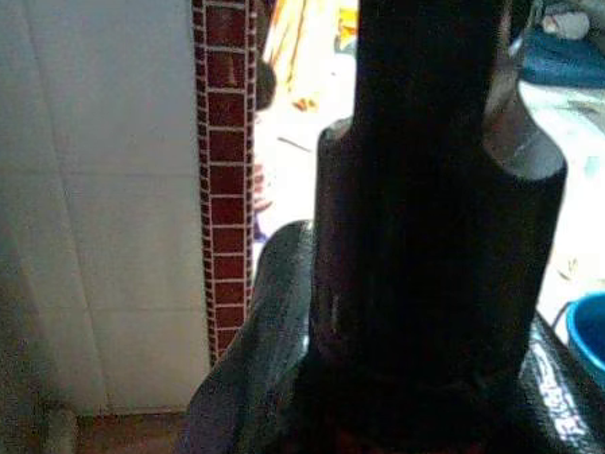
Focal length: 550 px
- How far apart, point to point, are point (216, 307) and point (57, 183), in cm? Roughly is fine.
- about 28 cm
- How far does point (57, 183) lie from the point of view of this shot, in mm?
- about 725 mm
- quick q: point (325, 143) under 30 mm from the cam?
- no
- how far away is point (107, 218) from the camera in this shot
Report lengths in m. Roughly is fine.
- about 0.76 m
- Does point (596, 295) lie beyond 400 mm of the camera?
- yes
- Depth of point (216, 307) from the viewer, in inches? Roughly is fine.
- about 33 in
